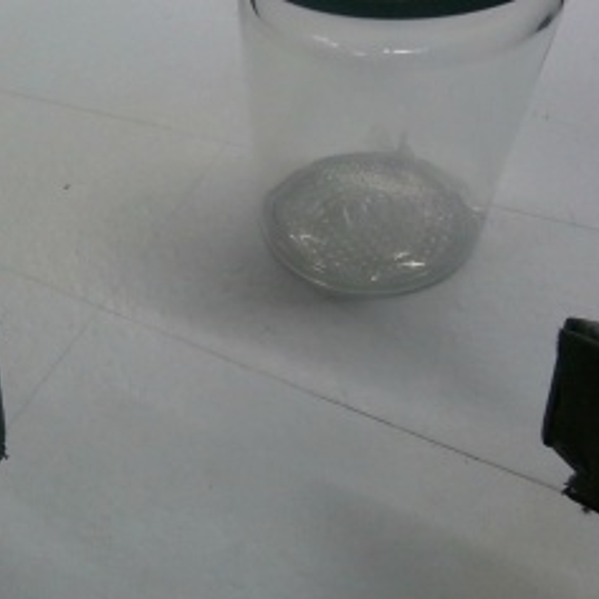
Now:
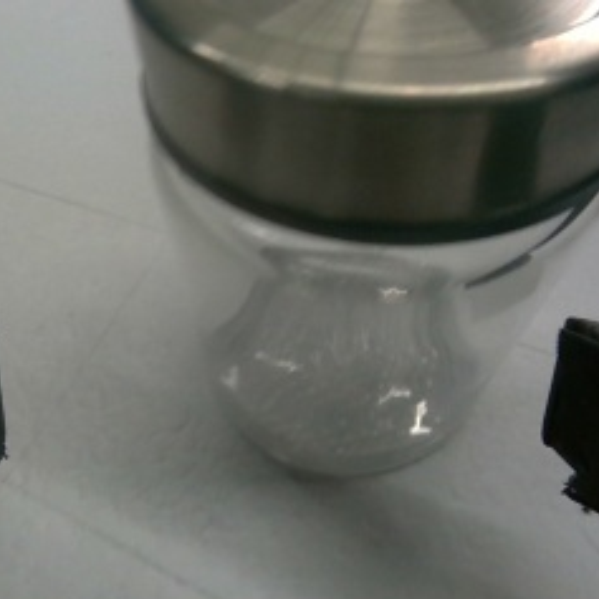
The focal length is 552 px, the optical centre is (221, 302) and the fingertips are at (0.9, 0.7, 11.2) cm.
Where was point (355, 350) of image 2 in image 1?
[380, 217]
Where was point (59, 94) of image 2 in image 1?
[128, 47]
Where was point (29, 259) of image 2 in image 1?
[110, 162]
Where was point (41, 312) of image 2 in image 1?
[123, 197]
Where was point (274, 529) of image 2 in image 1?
[316, 332]
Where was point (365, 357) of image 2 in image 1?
[388, 221]
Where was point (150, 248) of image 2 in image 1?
[210, 152]
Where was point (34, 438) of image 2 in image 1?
[122, 281]
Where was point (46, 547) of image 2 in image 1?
[136, 349]
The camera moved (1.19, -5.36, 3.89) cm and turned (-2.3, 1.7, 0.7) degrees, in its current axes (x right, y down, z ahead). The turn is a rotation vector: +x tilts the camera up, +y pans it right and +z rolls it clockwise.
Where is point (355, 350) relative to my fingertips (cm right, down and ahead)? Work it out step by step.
Same point in image 1: (380, 217)
Lens distortion: small
Without the rotation = (380, 217) rotated by (2.3, -1.7, -0.7) degrees = (362, 193)
Parallax in y = 193 - 350 = -157 px
Pixels from centre = 193 - 302 = -109 px
Depth = (focal length * move down - pixels from centre * move ahead) / parallax = (552 * (-5.36) - (-109) * 3.89) / (-157) = (-2958.72 - (-424.01)) / (-157) = -2534.71 / (-157) = 16.1 cm
Right of the camera = (x - centre x) * depth / focal length = (355 - 221) * 16.1 / 552 = 3.9 cm
Down from the camera = (y - centre y) * depth / focal length = (350 - 302) * 16.1 / 552 = 1.4 cm
Offset = (right, down, depth) - fingertips = (3.9, 1.4, 16.1) - (0.9, 0.7, 11.2) = (3.0, 0.7, 4.9) cm
Would the fingertips close on that exact spot? no
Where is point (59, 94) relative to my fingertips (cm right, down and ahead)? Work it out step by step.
Same point in image 1: (128, 47)
Lens distortion: small
Without the rotation = (128, 47) rotated by (2.3, -1.7, -0.7) degrees = (106, 19)
Parallax in y = 19 - 94 = -75 px
Pixels from centre = 19 - 302 = -283 px
Depth = (focal length * move down - pixels from centre * move ahead) / parallax = (552 * (-5.36) - (-283) * 3.89) / (-75) = (-2958.72 - (-1100.87)) / (-75) = -1857.85 / (-75) = 24.8 cm
Right of the camera = (x - centre x) * depth / focal length = (59 - 221) * 24.8 / 552 = -7.3 cm
Down from the camera = (y - centre y) * depth / focal length = (94 - 302) * 24.8 / 552 = -9.3 cm
Offset = (right, down, depth) - fingertips = (-7.3, -9.3, 24.8) - (0.9, 0.7, 11.2) = (-8.2, -10.0, 13.6) cm
Would the fingertips close on that exact spot? no
